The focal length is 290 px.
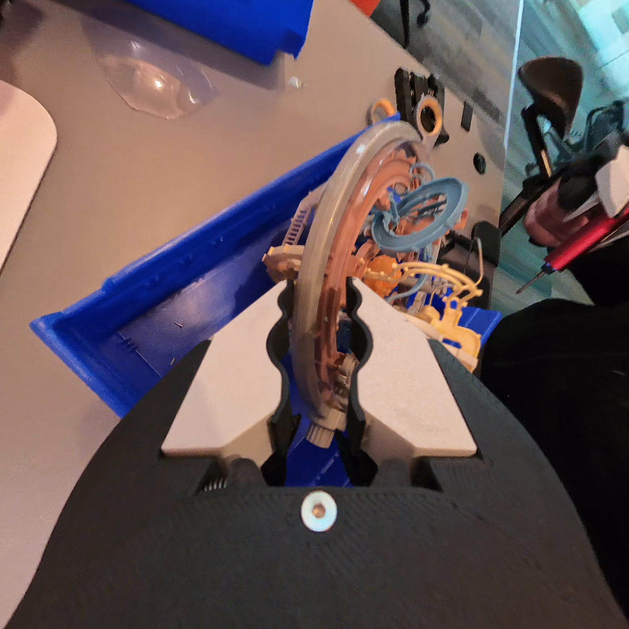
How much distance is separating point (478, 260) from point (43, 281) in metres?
0.500

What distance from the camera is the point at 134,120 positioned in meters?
0.236

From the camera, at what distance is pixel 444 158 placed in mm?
410

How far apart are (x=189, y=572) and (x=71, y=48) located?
340mm

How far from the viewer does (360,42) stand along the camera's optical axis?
0.350 meters

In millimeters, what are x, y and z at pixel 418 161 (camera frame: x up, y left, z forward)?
(102, -69, 189)

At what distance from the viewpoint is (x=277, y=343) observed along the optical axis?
10.1 cm

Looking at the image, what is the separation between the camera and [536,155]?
0.437 metres

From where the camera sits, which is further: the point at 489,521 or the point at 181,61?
the point at 181,61

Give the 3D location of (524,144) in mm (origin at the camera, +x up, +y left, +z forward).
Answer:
(1441, -1767, 2367)

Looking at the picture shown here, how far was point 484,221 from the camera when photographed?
0.439m

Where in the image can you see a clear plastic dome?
[152, 76]

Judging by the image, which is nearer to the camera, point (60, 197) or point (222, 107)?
point (60, 197)

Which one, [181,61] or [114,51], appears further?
[181,61]

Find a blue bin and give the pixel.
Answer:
(156,295)

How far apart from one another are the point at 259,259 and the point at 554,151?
3535 mm

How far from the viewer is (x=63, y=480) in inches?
8.05

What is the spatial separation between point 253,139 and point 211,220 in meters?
0.169

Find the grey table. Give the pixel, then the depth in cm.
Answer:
(127,177), 23.2 cm

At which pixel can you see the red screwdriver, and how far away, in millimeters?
[601,225], 239 millimeters

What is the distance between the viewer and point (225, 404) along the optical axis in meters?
0.073

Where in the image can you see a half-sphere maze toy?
(321, 266)
